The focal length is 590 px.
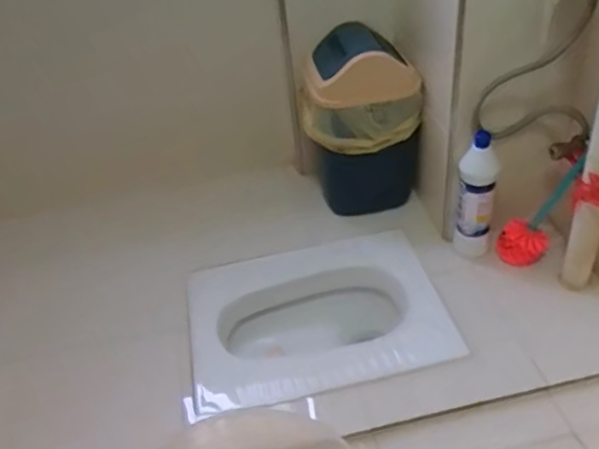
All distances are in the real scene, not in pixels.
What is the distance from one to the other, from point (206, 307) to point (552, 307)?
2.158 ft

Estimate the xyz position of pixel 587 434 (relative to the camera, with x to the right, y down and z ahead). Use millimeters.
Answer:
(441, 322, 903)

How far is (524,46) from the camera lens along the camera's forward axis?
3.174 feet

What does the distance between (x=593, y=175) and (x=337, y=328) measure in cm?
59.1

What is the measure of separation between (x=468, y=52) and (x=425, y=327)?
0.492m

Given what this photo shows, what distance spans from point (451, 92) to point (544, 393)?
0.536 meters

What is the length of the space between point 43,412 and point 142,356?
204 millimetres

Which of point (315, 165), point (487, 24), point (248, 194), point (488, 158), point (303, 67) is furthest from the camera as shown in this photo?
point (248, 194)

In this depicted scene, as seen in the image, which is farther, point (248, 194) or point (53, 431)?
point (248, 194)

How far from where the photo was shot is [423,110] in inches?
47.43

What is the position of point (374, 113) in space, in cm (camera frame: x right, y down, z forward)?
(14.8, -22.0, 117.3)

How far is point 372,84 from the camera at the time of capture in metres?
1.140

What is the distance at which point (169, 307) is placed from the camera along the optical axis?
1096mm

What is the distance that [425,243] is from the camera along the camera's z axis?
4.120 ft

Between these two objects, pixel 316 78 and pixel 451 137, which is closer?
pixel 451 137

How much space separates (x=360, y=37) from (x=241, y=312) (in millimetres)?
627

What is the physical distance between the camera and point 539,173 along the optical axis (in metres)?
1.153

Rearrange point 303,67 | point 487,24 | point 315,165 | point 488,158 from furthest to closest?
point 315,165 → point 303,67 → point 488,158 → point 487,24

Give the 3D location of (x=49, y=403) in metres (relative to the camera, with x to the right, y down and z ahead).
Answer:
(-0.454, 0.324, 1.072)

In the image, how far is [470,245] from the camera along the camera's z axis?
4.017ft

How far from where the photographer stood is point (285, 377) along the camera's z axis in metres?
1.110

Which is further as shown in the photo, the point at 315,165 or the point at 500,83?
the point at 315,165

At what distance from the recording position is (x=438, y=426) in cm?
94.7
